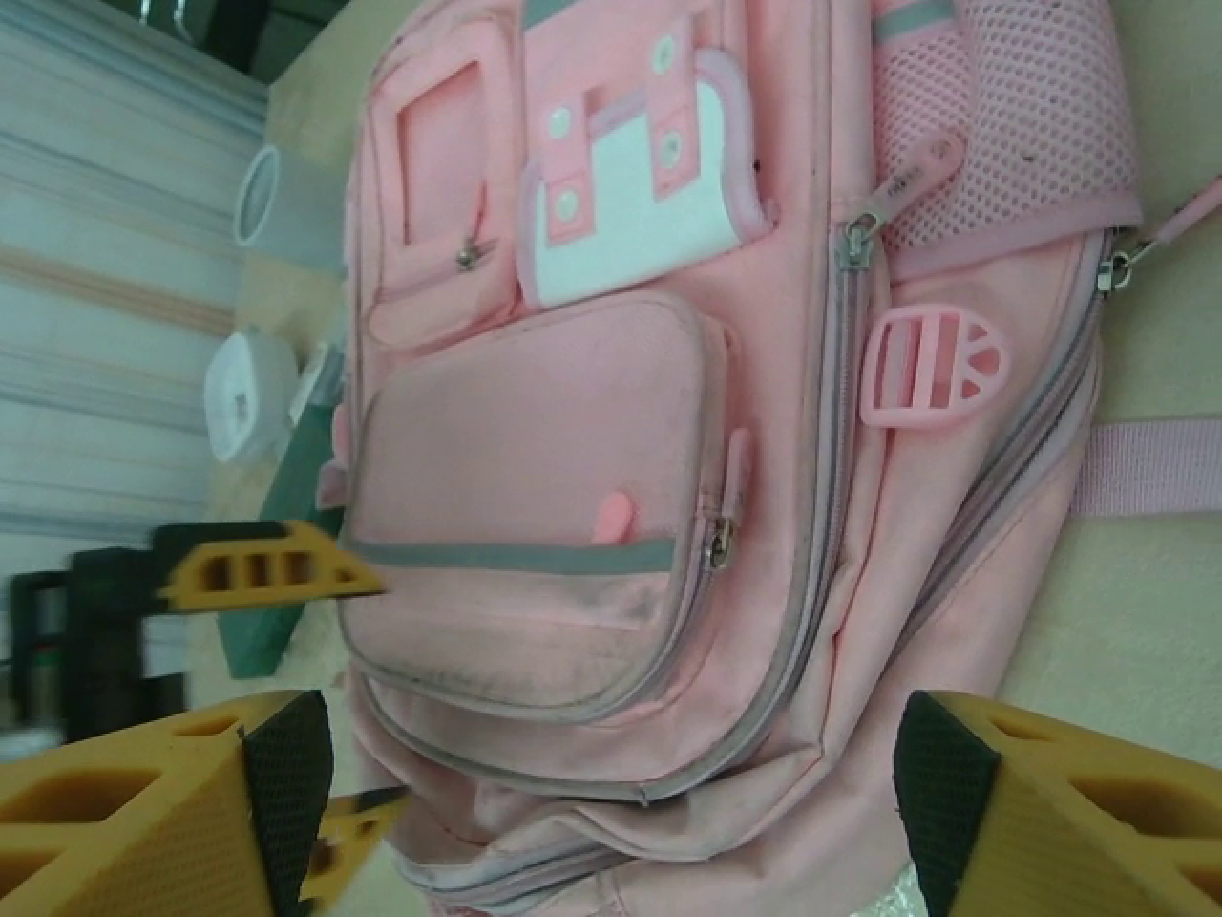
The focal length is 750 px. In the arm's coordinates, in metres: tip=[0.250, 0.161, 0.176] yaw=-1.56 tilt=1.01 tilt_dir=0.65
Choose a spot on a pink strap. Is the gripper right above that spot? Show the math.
Pink strap: at (1148, 467)
Spot straight below the gripper: (1024, 696)
Offset right in the picture ≈ 0.039 m
Offset up in the picture ≈ 0.058 m
Picture right, in the arm's axes = (cos(yaw), sin(yaw)) = (cos(-1.56), sin(-1.56)) = (0.011, -1.000)
Picture up, in the arm's axes = (-sin(yaw), cos(yaw)) = (1.000, 0.011)
Move = offset right · picture right + offset up · picture up = 0.039 · (0.011, -1.000) + 0.058 · (1.000, 0.011) = (0.058, -0.038) m
Target = tip + move = (0.250, 0.161) + (0.058, -0.038) = (0.308, 0.123) m
Length of the move = √(0.058² + (-0.038)²) = 0.069 m
Lined up (within 0.02 m)? 0.069 ≥ 0.02, so no
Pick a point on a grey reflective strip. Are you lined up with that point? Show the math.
Grey reflective strip: at (652, 554)
Spot straight below the gripper: (1024, 696)
Offset right in the picture ≈ -0.079 m
Offset up in the picture ≈ 0.040 m
Picture right, in the arm's axes = (cos(yaw), sin(yaw)) = (cos(-1.56), sin(-1.56)) = (0.011, -1.000)
Picture up, in the arm's axes = (-sin(yaw), cos(yaw)) = (1.000, 0.011)
Move = offset right · picture right + offset up · picture up = -0.079 · (0.011, -1.000) + 0.040 · (1.000, 0.011) = (0.039, 0.079) m
Target = tip + move = (0.250, 0.161) + (0.039, 0.079) = (0.289, 0.240) m
Length of the move = √(0.039² + 0.079²) = 0.088 m
Lined up (within 0.02 m)? 0.088 ≥ 0.02, so no
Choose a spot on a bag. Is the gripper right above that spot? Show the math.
Bag: at (711, 434)
Spot straight below the gripper: (1024, 696)
Offset right in the picture ≈ -0.059 m
Offset up in the picture ≈ 0.075 m
Picture right, in the arm's axes = (cos(yaw), sin(yaw)) = (cos(-1.56), sin(-1.56)) = (0.011, -1.000)
Picture up, in the arm's axes = (-sin(yaw), cos(yaw)) = (1.000, 0.011)
Move = offset right · picture right + offset up · picture up = -0.059 · (0.011, -1.000) + 0.075 · (1.000, 0.011) = (0.074, 0.060) m
Target = tip + move = (0.250, 0.161) + (0.074, 0.060) = (0.324, 0.221) m
Length of the move = √(0.074² + 0.060²) = 0.095 m
Lined up (within 0.02 m)? 0.095 ≥ 0.02, so no
